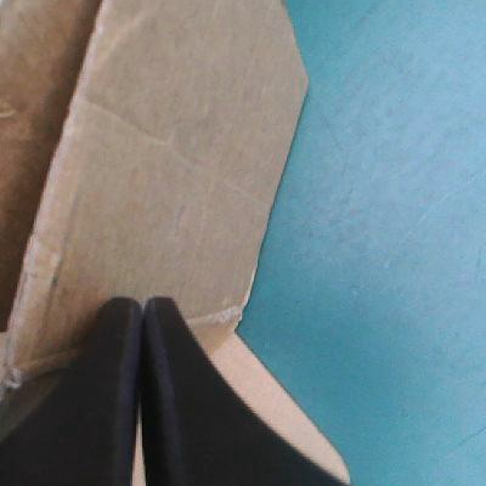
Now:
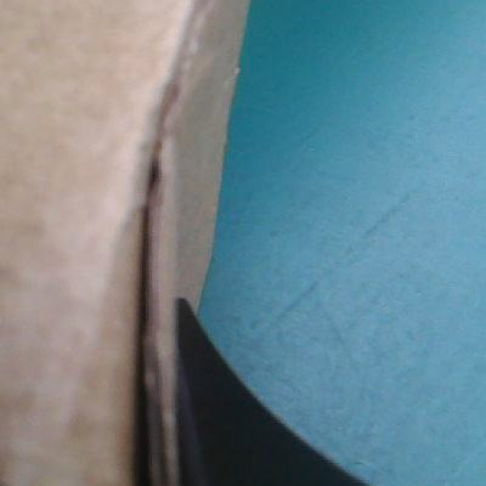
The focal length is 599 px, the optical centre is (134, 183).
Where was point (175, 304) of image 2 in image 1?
on the gripper
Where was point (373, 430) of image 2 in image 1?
[351, 201]
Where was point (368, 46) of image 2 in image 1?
out of view
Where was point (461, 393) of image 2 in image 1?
[430, 163]
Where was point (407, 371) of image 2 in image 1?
[383, 150]
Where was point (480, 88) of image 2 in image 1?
out of view
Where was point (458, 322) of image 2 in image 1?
[432, 103]
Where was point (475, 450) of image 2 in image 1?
[439, 207]
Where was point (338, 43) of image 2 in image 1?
out of view
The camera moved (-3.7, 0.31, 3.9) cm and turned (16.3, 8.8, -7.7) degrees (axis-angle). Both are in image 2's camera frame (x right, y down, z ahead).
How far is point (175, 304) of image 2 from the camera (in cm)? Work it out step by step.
Same point in image 1: it moves with the camera, so can't triangulate
Depth by eye ≈ 11.4 cm
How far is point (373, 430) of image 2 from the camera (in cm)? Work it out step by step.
Same point in image 1: (351, 201)
Lens distortion: small
Corrected for the turn = (351, 201) rotated by (-16.3, -8.8, 7.7) degrees = (244, 397)
Disparity in x = 244 - 373 = -129 px
Pixels from centre = 244 - 134 = 110 px
Depth = (focal length * move right - pixels from centre * move ahead) / disparity = (599 * (-3.7) - 110 * 3.9) / (-129) = (-2216.3 - 429) / (-129) = -2645.3 / (-129) = 20.5 cm
